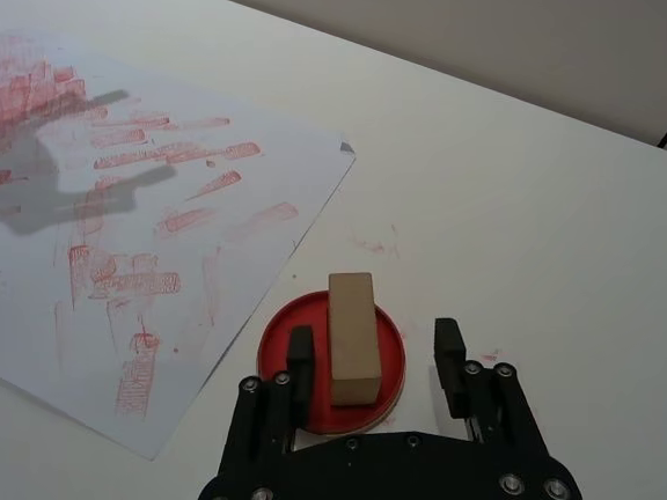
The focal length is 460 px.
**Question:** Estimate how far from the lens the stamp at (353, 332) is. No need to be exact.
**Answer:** Approximately 177 millimeters.

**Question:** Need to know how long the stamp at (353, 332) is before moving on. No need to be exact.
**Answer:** Approximately 53 millimeters.

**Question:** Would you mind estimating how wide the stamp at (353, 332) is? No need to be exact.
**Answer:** Approximately 18 millimeters.

